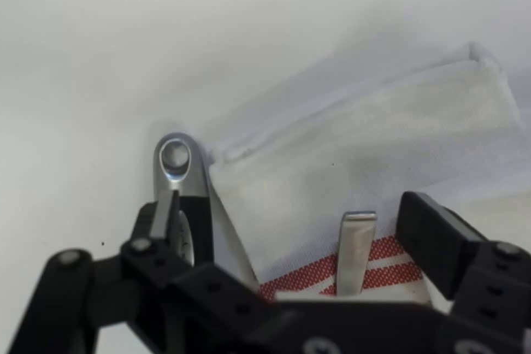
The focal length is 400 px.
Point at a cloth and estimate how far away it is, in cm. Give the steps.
Location: (406, 130)
Edges: (349, 87), (408, 281)
Size in the image = √((408 - 349)² + (281 - 87)²) = 203 px
True size ≈ 9.7 cm
Distance = focal length · true size / size in the image = 400 · 9.7 / 203 = 19.1 cm
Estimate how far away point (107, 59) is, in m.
0.216
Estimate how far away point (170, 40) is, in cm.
21.2
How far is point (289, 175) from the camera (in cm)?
20.3
